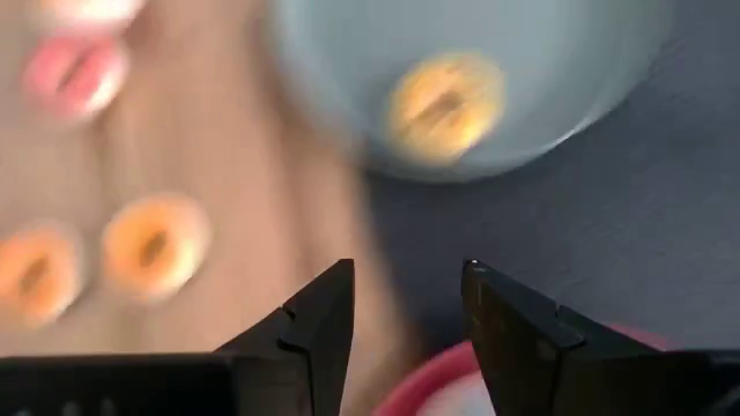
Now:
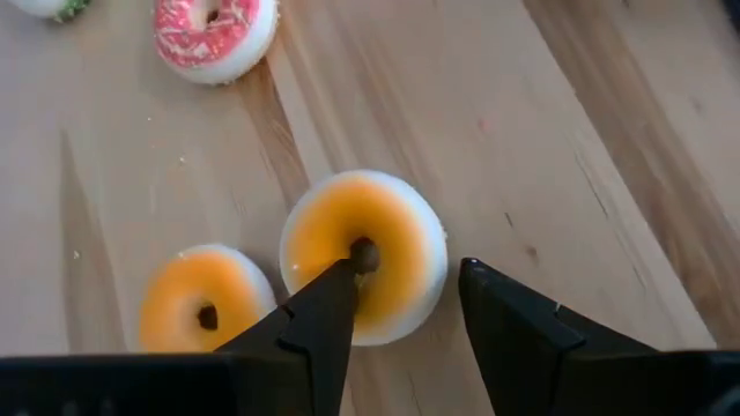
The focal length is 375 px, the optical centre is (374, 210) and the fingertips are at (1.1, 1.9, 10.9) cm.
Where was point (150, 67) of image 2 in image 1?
[22, 101]
